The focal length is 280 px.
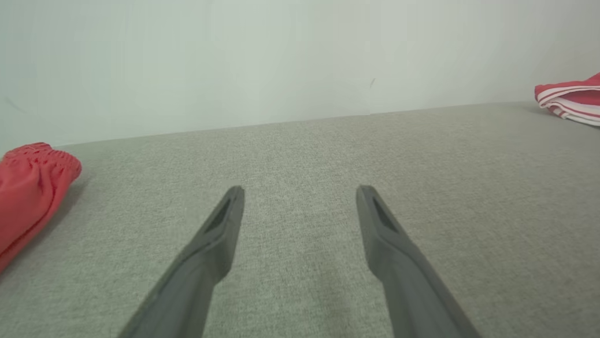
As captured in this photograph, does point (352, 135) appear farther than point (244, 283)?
Yes

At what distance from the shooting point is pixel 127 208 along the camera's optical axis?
196 mm

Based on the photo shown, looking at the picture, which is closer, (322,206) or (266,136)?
(322,206)

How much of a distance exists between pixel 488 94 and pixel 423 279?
0.65m

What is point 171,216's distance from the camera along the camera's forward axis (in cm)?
18.6

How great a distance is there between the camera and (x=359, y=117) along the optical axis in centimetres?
36.1

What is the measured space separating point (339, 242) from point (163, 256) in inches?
4.07

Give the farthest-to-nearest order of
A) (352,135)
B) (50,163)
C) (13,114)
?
(13,114)
(352,135)
(50,163)

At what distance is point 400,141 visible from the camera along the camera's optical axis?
27.9 cm

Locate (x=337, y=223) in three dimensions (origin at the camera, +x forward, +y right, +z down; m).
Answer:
(0.177, 0.024, 0.035)

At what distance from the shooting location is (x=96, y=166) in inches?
10.10

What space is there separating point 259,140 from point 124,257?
0.17 meters

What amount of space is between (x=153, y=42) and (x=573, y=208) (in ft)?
1.69

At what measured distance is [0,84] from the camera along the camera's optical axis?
0.40 m

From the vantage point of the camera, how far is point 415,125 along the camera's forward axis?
32.0 centimetres

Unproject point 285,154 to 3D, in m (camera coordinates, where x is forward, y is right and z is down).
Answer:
(0.260, -0.013, -0.013)

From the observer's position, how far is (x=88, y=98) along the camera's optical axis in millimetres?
431

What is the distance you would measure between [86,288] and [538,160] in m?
0.35

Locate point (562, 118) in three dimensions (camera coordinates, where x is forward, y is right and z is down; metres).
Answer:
(0.337, 0.323, -0.062)

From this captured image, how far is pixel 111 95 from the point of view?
437mm

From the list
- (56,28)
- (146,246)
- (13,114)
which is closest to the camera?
(146,246)

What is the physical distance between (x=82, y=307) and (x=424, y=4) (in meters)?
0.58

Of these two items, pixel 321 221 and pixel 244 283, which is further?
pixel 321 221
